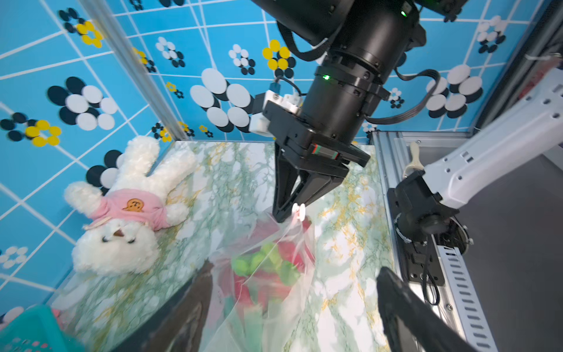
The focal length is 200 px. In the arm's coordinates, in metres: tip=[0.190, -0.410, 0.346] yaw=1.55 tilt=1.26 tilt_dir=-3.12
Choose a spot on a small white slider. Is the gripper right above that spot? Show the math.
Small white slider: at (298, 211)
Where the gripper would land: (314, 348)
Gap right in the image: about 0.000 m
Gap up in the image: about 0.077 m
Image right, in the arm's axes = (cos(yaw), sin(yaw)) = (cos(1.55), sin(1.55)) = (0.021, 1.000)
Image up, in the arm's axes = (-sin(yaw), cos(yaw)) = (-1.000, 0.021)
Move = gap right * image right + gap up * image up = 0.000 * (0.021, 1.000) + 0.077 * (-1.000, 0.021) = (-0.077, 0.002) m
New position = tip + move = (0.190, -0.410) + (-0.077, 0.002) = (0.113, -0.408) m
Distance to move = sqrt((-0.077)^2 + 0.002^2) = 0.077 m
Lined up (within 0.02 m)? 0.077 >= 0.02, so no
